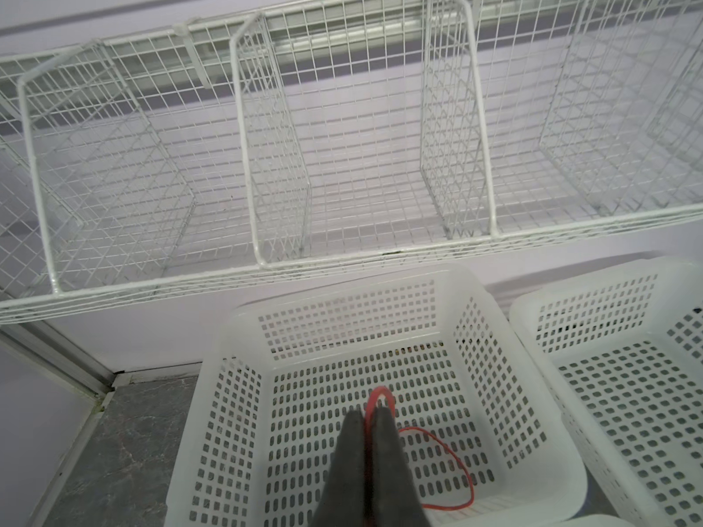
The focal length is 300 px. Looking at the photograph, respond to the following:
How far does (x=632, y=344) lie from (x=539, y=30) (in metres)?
0.390

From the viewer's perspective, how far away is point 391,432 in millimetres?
74

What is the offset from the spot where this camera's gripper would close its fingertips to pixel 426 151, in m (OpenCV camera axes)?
(0.070, -0.150, 0.184)

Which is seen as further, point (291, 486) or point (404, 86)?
point (291, 486)

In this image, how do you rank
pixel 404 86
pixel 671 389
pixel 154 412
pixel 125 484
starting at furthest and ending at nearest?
pixel 154 412 > pixel 125 484 > pixel 671 389 > pixel 404 86

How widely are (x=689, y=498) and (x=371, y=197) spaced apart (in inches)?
16.36

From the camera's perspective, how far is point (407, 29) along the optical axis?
21.1 centimetres

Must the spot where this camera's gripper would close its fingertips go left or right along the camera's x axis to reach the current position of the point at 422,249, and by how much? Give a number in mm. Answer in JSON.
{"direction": "right", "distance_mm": 32}

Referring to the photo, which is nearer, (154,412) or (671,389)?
(671,389)

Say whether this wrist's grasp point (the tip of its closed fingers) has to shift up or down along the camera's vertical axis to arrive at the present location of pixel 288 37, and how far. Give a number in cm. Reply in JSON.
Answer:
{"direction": "up", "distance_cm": 20.1}

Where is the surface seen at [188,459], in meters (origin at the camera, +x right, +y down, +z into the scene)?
(-0.154, 0.173, 0.287)

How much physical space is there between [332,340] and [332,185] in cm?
22.3

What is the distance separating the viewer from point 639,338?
0.388 m

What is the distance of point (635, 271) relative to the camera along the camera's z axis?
34.9 centimetres

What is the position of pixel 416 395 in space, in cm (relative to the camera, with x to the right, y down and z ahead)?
(8.7, 16.4, 39.1)

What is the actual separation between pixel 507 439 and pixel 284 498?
254mm

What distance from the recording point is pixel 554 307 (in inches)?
13.82

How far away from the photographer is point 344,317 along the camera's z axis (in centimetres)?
42.4

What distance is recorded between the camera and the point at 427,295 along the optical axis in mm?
416

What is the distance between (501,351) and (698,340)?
0.879 feet

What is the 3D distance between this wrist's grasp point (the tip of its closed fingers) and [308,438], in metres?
0.327

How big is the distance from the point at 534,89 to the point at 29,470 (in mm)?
737

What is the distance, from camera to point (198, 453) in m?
0.297

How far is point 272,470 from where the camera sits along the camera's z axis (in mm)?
362

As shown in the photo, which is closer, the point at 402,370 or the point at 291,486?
the point at 291,486

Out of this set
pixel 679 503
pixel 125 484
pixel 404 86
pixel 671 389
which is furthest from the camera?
pixel 125 484

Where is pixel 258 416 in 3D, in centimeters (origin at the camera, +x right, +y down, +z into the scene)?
(-12.1, 18.7, 39.6)
